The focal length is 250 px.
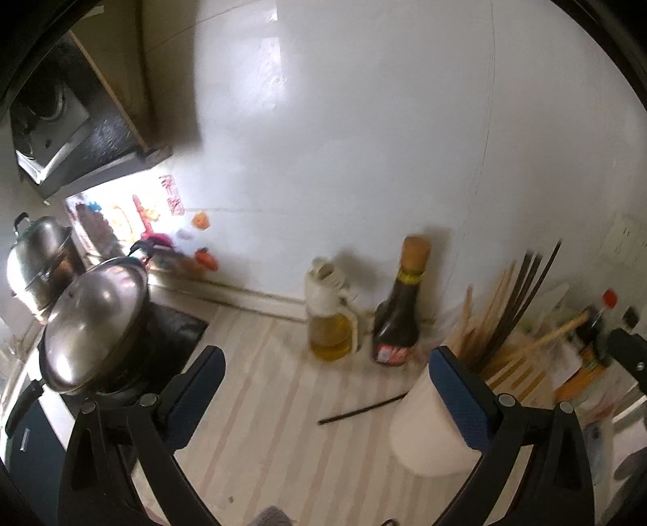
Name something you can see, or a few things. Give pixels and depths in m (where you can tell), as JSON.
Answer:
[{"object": "dark sauce bottle", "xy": [398, 310], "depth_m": 0.316}, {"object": "lidded pan", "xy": [92, 320]}, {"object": "steel pot", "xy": [39, 266]}, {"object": "oil jug", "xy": [328, 320], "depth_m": 0.347}]

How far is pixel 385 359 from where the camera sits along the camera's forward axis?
37.8cm

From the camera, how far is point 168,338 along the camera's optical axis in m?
0.45

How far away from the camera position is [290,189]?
0.31 meters

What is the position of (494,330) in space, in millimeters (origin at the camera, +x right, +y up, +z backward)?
(175, -57, -210)

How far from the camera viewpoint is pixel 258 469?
0.28 m

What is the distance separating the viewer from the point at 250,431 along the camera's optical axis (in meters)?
0.32

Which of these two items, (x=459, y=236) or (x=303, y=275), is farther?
(x=303, y=275)

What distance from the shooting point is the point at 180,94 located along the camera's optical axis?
0.23m

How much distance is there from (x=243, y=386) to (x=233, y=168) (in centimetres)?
34.9

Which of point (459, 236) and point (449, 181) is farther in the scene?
point (459, 236)

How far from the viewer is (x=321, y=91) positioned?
0.686 feet

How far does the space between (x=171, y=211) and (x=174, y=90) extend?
0.749 feet

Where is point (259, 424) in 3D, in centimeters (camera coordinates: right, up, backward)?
(-10.6, -23.7, -33.2)

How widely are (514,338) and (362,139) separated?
27.2cm

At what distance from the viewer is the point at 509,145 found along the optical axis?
0.19 m

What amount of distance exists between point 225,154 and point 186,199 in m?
0.13

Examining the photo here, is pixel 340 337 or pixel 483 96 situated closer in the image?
pixel 483 96
